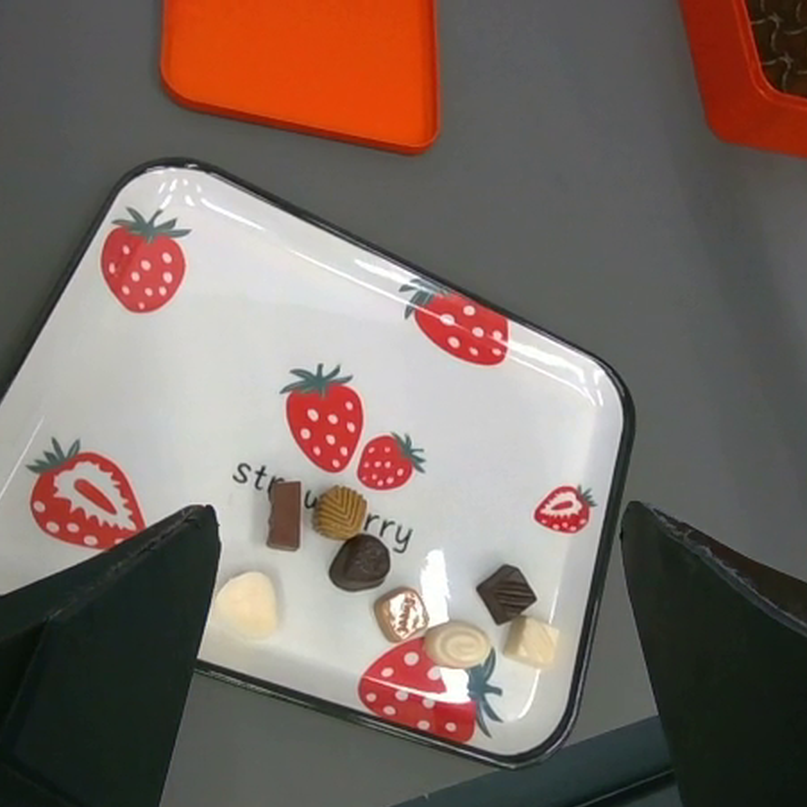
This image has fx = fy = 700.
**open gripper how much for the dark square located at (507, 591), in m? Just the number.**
0.028

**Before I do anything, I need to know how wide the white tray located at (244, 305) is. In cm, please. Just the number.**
35.3

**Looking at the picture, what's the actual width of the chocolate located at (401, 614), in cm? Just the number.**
2.7

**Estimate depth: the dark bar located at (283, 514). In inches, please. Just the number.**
14.7

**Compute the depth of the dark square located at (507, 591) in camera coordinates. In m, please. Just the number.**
0.406

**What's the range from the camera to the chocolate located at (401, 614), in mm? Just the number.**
386

